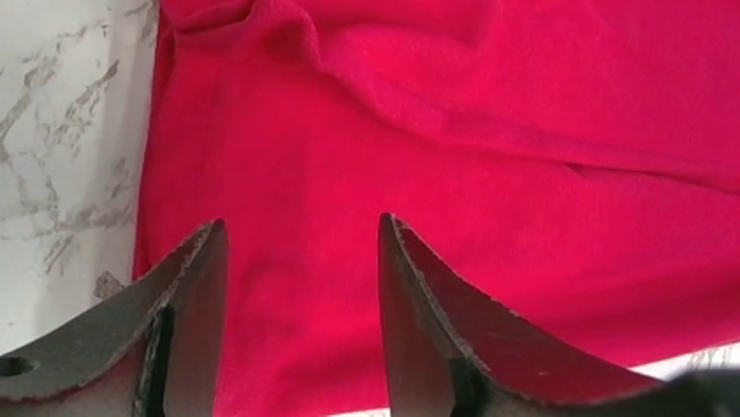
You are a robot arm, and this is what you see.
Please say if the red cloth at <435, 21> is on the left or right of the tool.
right
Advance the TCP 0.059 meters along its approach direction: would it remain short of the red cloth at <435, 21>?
Yes
